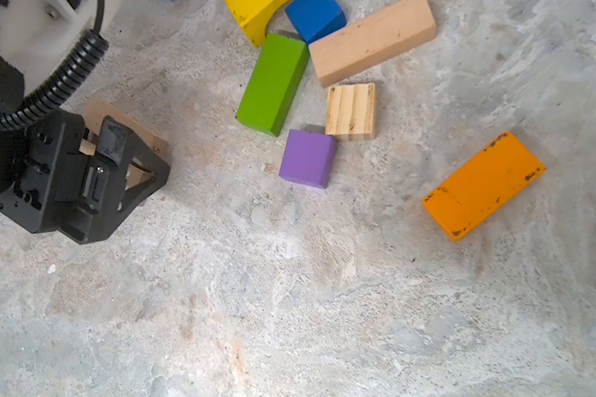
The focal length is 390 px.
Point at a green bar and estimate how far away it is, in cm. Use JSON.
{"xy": [276, 76], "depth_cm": 26.2}
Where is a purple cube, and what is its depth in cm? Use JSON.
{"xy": [311, 149], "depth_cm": 24.8}
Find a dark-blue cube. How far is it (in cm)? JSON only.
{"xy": [315, 14], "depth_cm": 25.7}
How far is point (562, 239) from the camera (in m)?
0.210
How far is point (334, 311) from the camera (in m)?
0.246
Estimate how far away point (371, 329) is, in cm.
23.7
